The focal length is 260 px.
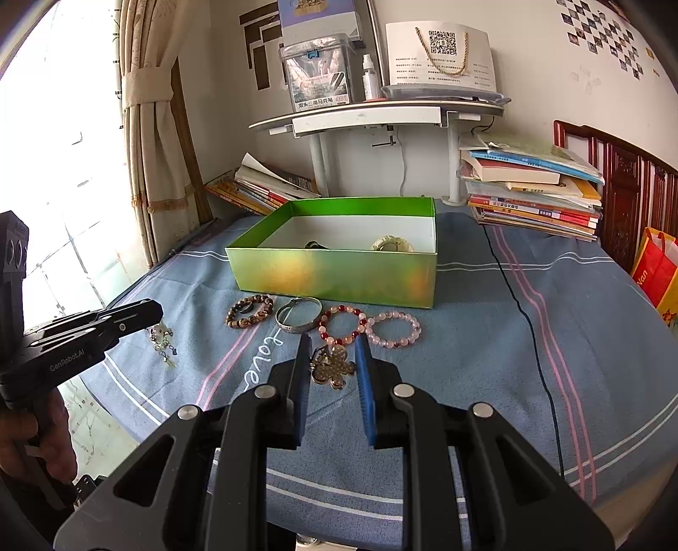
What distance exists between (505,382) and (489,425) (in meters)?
0.181

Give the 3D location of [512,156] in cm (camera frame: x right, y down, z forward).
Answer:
(31.1, -20.9, 34.3)

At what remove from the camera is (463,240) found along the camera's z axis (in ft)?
1.362

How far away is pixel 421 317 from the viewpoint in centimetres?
28.3

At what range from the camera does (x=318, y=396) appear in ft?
0.711

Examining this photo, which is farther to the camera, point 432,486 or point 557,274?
point 557,274

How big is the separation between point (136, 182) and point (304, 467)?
0.601 metres

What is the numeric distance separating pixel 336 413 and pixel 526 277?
317 millimetres

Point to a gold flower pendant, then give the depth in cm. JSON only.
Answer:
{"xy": [333, 368], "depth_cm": 13.2}

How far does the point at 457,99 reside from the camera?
315 mm

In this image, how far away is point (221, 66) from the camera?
1.853ft

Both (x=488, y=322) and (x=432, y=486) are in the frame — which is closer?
(x=432, y=486)

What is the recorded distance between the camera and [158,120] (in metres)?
0.402

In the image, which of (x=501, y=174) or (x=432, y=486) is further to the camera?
(x=501, y=174)

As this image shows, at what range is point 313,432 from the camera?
186 millimetres

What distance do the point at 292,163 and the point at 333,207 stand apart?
342 mm

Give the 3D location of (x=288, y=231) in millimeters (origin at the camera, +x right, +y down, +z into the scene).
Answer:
(-89, -85, 488)

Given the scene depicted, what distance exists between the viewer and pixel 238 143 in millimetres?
713
